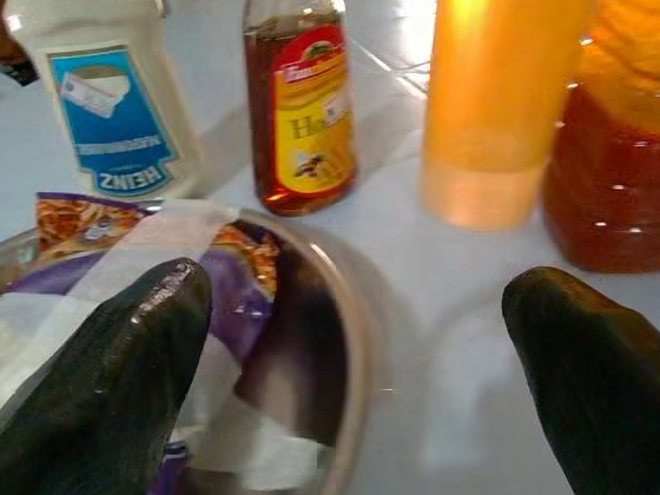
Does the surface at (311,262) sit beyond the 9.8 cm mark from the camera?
Yes.

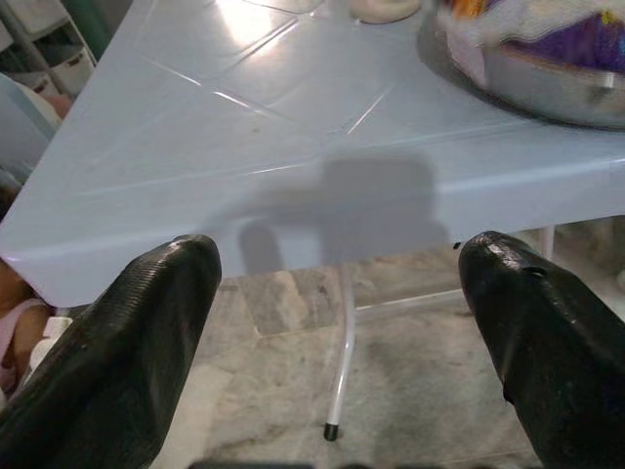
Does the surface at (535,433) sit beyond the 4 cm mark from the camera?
Yes.

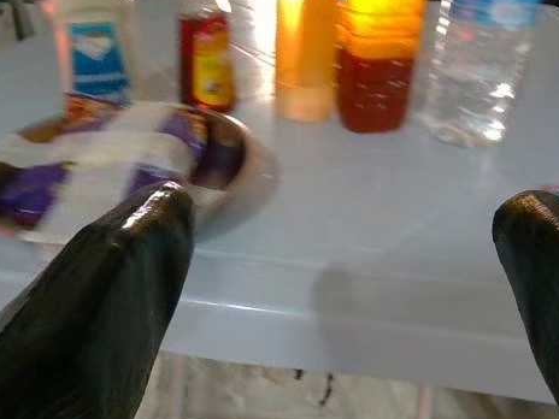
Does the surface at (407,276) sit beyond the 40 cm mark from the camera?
No.

